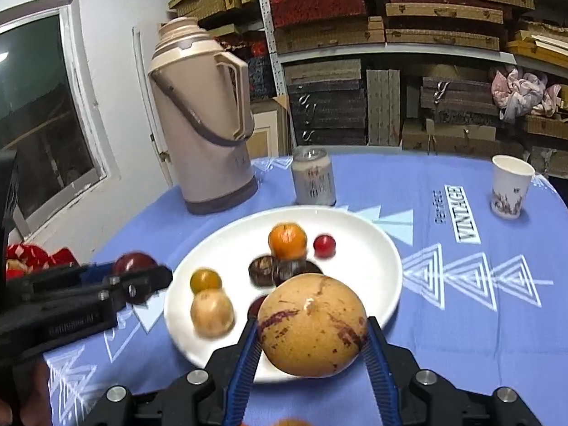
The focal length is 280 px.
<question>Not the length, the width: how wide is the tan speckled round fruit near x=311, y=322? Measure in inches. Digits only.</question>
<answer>1.7</answer>
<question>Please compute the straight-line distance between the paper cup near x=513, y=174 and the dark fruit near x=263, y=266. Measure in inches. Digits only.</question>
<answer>14.3</answer>
